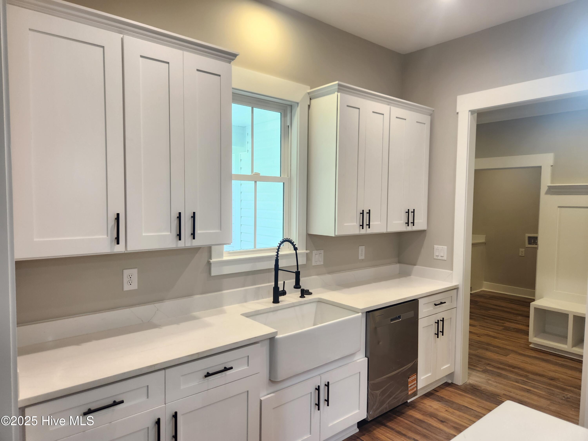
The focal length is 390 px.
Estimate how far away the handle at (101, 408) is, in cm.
159.7
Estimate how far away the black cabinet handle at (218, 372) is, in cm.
191.5
